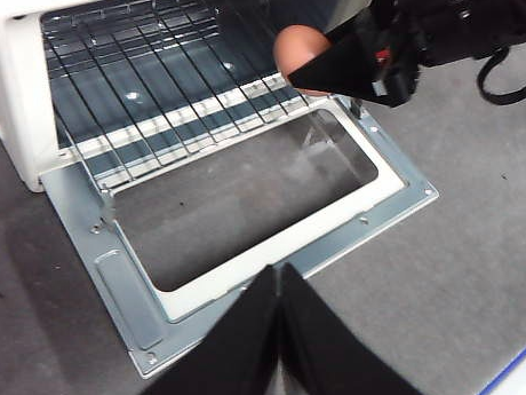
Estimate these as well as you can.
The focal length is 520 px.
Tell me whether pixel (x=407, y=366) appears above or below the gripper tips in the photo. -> In the photo, pixel (x=407, y=366) is below the gripper tips.
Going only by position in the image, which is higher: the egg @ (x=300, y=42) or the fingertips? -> In the image, the egg @ (x=300, y=42) appears higher than the fingertips.
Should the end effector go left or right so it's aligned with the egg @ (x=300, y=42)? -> Right!
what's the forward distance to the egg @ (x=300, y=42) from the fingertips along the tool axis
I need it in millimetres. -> The egg @ (x=300, y=42) is 279 mm ahead.
